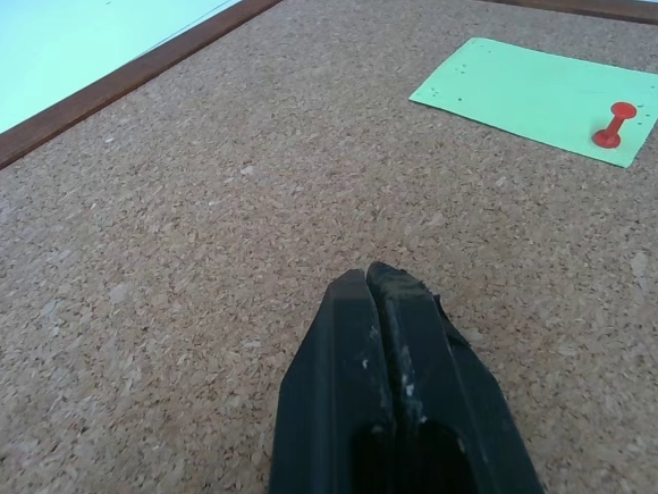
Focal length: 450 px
Q1. At what distance from the camera does the pin at column 612, row 127 appear? Give it in inches. Just the number.
A1. 5

Q2. Could you tell me how far apart the spot at pixel column 608, row 61 and the pin at column 612, row 127 really are? Give it in inches. Just the number.
A2. 2

Q3. Measure the note at column 537, row 89 to the spot at pixel column 137, row 363, straight line. Give it in inches. Just the number.
A3. 6

Q4. Estimate the camera's range to the spot at pixel column 399, row 50. Give it in inches. Just the number.
A4. 7

Q5. Determine whether the spot at pixel column 583, row 183 or the spot at pixel column 502, row 85 is closer to the camera.
A5. spot at pixel column 583, row 183

